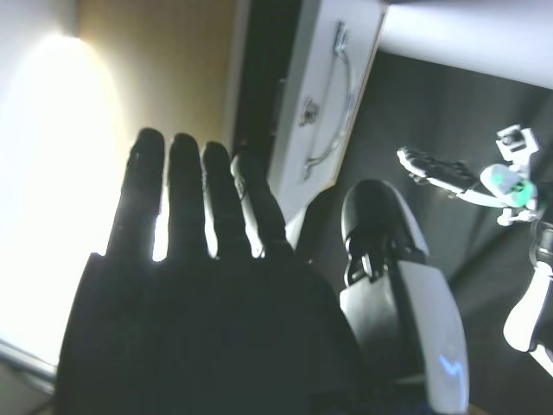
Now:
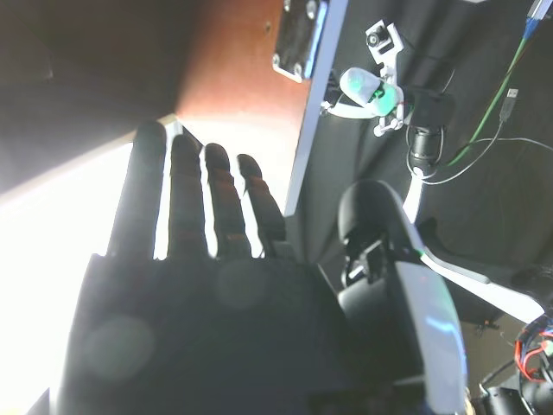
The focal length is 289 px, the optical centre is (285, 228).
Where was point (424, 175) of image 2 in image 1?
[551, 272]
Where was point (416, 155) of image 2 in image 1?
[542, 250]
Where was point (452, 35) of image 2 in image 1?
out of view
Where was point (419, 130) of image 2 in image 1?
[547, 227]
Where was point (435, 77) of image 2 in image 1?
out of view
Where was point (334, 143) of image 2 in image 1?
[447, 224]
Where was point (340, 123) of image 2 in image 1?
[456, 206]
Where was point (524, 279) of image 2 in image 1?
out of view
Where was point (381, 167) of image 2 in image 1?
[495, 256]
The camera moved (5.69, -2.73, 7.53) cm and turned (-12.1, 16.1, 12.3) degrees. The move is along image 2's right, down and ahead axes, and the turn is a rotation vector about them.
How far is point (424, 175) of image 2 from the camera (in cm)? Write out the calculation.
Match in image 1: (551, 272)
Lens distortion: too large to triangulate
Depth by eye ≈ 52.6 cm
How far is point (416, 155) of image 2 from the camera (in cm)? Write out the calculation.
Match in image 1: (542, 250)
Lens distortion: too large to triangulate
Depth by eye ≈ 51.2 cm
